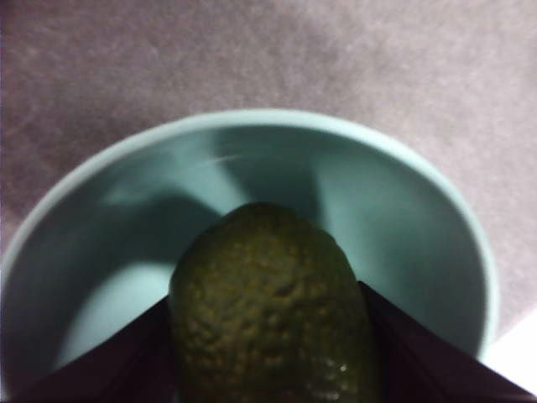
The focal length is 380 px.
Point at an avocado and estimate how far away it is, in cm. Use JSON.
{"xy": [269, 321], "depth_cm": 8.1}
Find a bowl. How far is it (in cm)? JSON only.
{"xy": [90, 259], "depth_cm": 12.8}
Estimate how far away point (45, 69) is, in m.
0.120
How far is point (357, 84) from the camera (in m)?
0.132
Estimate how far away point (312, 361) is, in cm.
7.7
